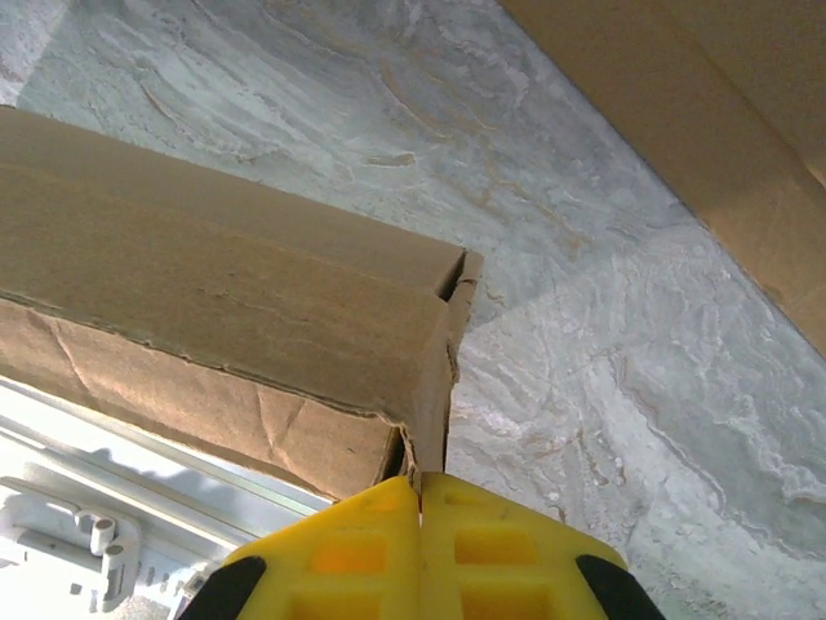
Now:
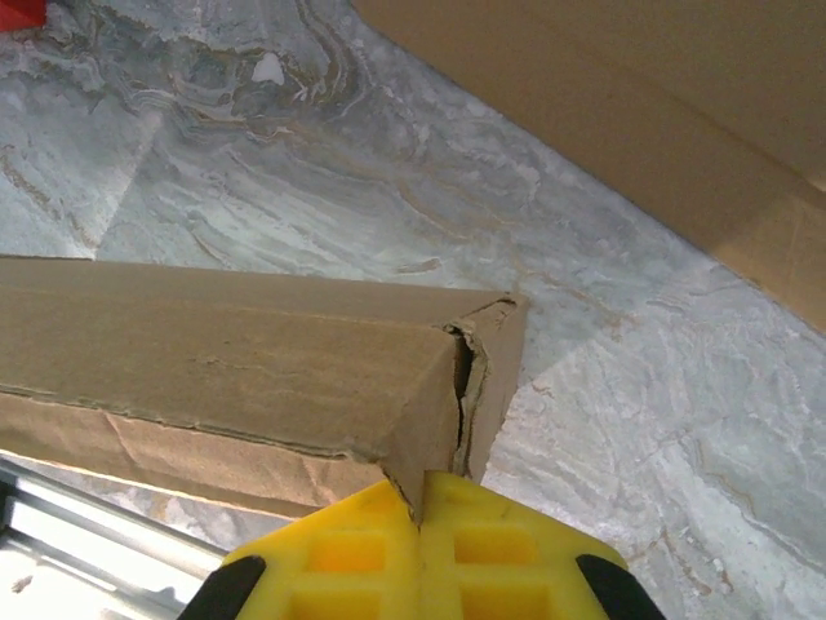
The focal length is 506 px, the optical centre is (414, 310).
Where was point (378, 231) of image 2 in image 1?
[353, 115]
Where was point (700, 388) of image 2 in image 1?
[636, 312]
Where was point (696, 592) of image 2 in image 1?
[596, 482]
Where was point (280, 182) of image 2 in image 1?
[248, 41]
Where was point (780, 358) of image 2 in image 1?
[710, 294]
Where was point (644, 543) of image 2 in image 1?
[562, 441]
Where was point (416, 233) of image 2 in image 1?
[393, 123]
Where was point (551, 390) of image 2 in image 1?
[504, 299]
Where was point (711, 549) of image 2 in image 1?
[616, 449]
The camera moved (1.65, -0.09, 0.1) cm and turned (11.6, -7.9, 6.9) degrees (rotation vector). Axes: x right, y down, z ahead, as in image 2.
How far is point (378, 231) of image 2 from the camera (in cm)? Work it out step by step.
Match in image 1: (353, 115)
Lens distortion: small
Without the rotation = (353, 115) rotated by (-11.6, 7.9, -6.9) degrees = (409, 231)
Parallax in x = 409 - 378 = 31 px
Pixels from centre = 409 - 414 = -5 px
Depth = (focal length * move right - pixels from centre * move ahead) / parallax = (506 * 1.65 - (-5) * 0.1) / 31 = (834.9 - (-0.5)) / 31 = 835.4 / 31 = 26.9 cm
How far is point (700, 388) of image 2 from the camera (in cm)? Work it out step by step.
Match in image 1: (636, 312)
Lens distortion: small
Without the rotation = (636, 312) rotated by (-11.6, 7.9, -6.9) degrees = (735, 386)
Parallax in x = 735 - 700 = 35 px
Pixels from centre = 735 - 414 = 321 px
Depth = (focal length * move right - pixels from centre * move ahead) / parallax = (506 * 1.65 - 321 * 0.1) / 35 = (834.9 - 32.1) / 35 = 802.8 / 35 = 22.9 cm
